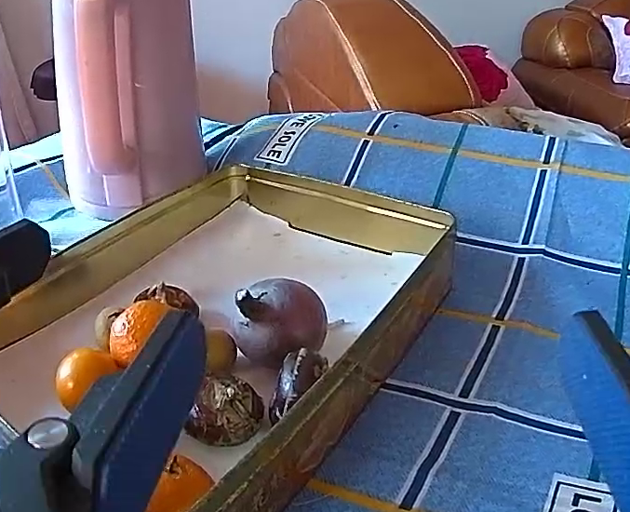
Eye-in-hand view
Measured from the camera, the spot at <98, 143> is 40 cm away.
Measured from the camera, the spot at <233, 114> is 259 cm away.
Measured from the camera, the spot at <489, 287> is 39 cm away.
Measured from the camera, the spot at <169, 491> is 20 cm away.
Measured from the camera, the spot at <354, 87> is 133 cm away.
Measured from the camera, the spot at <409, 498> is 24 cm away.
